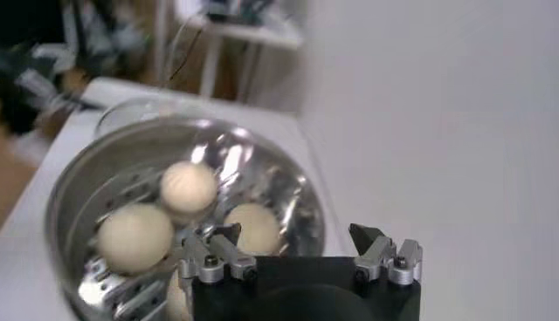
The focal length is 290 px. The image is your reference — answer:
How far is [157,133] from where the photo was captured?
0.407m

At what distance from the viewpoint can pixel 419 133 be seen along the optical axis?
0.465m

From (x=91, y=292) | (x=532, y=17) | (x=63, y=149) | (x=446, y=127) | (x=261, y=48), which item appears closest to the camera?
(x=91, y=292)

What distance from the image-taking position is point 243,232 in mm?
355

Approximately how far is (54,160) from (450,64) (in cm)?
72.0

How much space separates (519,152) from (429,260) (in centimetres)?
19.0

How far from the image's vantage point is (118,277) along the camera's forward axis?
12.12 inches

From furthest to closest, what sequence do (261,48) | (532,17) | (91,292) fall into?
(261,48), (532,17), (91,292)

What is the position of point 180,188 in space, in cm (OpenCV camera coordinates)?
(-13.5, 3.6, 37.6)

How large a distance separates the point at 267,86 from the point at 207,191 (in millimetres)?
1045

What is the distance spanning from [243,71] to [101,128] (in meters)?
1.257

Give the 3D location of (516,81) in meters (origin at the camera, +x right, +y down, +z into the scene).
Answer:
(0.277, -0.095, 0.336)

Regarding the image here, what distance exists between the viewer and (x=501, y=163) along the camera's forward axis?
341mm

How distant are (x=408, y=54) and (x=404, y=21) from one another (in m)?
0.071

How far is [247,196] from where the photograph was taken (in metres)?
0.443

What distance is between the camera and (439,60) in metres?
0.445

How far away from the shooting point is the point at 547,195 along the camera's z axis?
11.63 inches

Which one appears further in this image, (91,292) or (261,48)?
(261,48)

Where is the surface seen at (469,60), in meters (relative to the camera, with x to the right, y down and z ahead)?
(0.261, -0.141, 0.396)

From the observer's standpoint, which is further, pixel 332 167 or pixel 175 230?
pixel 332 167

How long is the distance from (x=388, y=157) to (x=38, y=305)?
584 mm

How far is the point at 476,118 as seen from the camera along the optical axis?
1.236 ft

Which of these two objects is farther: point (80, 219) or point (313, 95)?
point (313, 95)
